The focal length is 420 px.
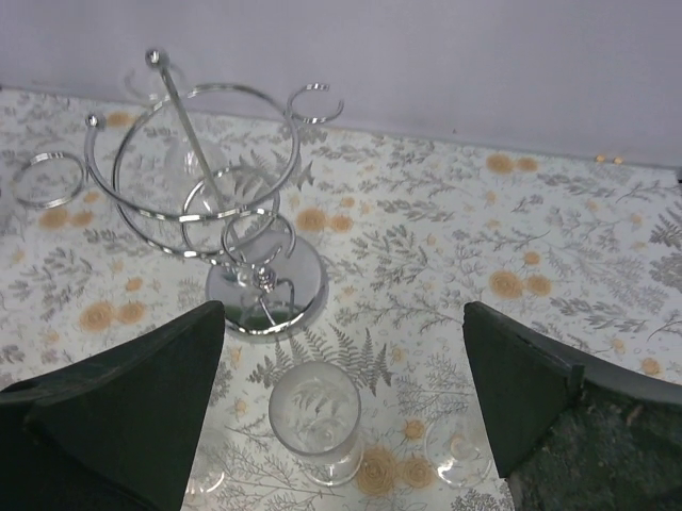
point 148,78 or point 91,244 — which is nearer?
point 91,244

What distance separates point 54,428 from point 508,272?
0.521m

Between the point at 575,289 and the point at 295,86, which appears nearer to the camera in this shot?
the point at 575,289

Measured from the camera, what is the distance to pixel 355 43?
1.812ft

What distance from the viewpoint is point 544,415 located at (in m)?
0.090

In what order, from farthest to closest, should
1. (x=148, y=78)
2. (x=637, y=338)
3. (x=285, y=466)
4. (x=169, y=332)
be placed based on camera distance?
(x=148, y=78)
(x=637, y=338)
(x=285, y=466)
(x=169, y=332)

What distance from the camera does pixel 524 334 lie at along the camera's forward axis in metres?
0.110

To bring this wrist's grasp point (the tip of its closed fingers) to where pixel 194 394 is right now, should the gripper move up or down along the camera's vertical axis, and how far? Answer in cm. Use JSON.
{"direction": "down", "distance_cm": 2.1}

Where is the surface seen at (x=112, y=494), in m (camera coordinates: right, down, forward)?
(-0.046, 0.046, 0.081)

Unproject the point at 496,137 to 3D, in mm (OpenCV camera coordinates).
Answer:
(235, -190, 645)

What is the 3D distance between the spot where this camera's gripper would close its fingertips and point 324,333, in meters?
0.341

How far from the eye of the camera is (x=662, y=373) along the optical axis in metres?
0.453

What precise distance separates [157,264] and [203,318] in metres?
0.448

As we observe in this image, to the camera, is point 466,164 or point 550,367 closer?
point 550,367

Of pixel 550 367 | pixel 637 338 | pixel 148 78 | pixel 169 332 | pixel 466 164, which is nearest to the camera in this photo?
pixel 550 367

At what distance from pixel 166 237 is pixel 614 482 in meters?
0.567

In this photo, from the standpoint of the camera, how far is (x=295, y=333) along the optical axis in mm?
481

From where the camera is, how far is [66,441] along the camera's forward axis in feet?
0.220

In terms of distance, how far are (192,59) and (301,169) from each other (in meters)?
0.235

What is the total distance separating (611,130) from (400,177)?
1.025ft

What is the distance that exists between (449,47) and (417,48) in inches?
1.61

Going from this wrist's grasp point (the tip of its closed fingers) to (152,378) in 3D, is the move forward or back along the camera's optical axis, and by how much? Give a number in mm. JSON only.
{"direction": "back", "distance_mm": 53}

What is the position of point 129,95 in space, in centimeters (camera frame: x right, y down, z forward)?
(-36.4, -27.9, 69.7)

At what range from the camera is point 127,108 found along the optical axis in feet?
2.268

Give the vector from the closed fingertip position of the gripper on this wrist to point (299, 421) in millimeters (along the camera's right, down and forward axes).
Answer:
(-24, 70, 80)

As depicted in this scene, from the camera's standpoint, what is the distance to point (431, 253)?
0.537 meters

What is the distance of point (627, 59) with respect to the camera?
506 millimetres
